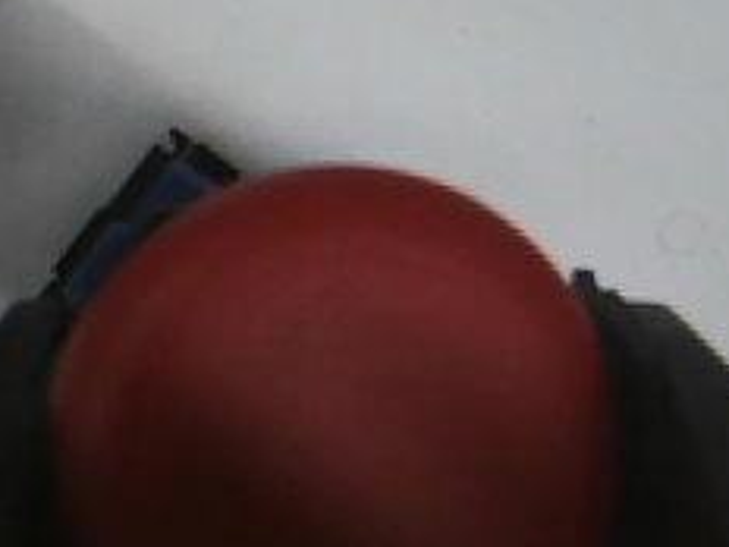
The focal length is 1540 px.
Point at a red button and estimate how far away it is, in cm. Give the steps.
Pixel: (334, 438)
Edge pixels: (57, 487), (612, 459)
Apparent size = √((612 - 57)² + (487 - 459)²) = 556 px
Physical size ≈ 3.6 cm
Depth = focal length × physical size / apparent size = 1540 × 3.6 / 556 = 10.0 cm
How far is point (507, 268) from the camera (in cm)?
10.4
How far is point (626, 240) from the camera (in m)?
0.18
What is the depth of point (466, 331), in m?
0.10
